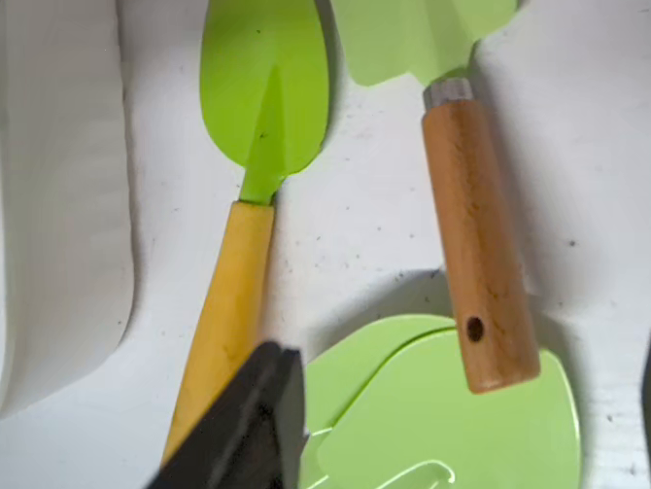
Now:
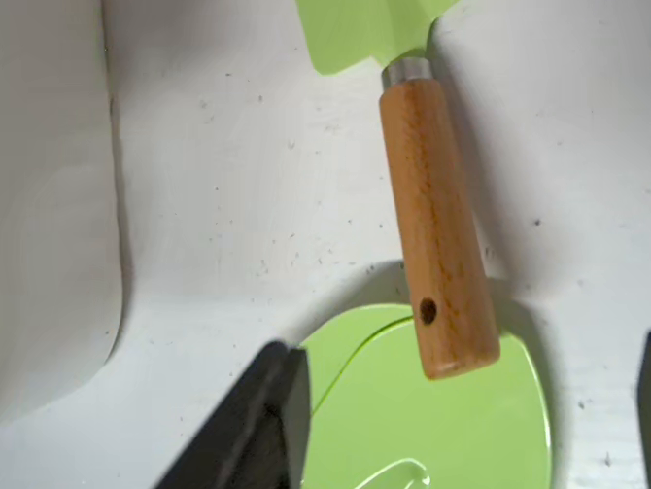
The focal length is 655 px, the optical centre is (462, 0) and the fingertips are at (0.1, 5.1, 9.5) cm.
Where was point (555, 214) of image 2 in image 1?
[591, 237]
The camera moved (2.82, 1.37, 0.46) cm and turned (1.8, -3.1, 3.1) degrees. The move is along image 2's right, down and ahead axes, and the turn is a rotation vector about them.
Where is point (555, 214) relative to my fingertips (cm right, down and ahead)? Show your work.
Match in image 1: (591, 237)
Lens distortion: small
With the camera's turn undone = (591, 237) rotated by (-1.8, 3.1, -3.1) degrees = (644, 255)
Parallax in x = 644 − 555 = 89 px
Pixels from centre = 644 − 462 = 182 px
Depth = (focal length × move right − pixels from centre × move ahead) / parallax = (655 × 2.82 − 182 × 0.46) / 89 = (1847.1 − 83.72) / 89 = 1763.38 / 89 = 19.8 cm
Right of the camera ≈ 2.8 cm
Down from the camera ≈ 6.1 cm
From the fingertips = (right, down, depth) − fingertips = (2.8, 6.1, 19.8) − (0.1, 5.1, 9.5) = (2.7, 1.0, 10.3) cm
Is that point where the fingertips would close? no
